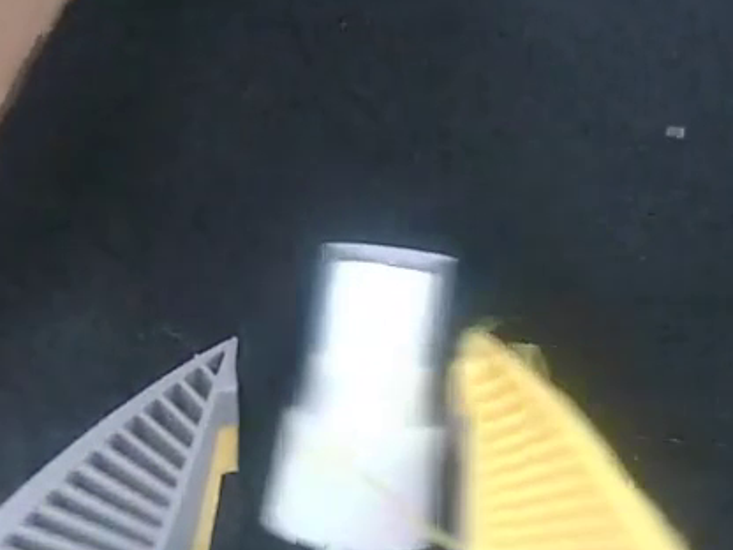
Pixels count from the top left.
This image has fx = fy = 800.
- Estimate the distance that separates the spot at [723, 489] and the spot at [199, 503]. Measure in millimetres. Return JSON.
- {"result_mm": 87}
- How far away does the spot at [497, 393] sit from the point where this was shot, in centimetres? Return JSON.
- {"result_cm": 11.9}
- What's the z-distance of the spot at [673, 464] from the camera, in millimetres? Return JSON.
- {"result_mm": 138}
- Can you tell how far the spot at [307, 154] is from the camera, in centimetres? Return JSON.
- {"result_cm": 14.3}
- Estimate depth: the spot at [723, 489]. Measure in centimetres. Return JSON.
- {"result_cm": 13.7}
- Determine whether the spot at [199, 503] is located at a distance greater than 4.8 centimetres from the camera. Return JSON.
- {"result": true}
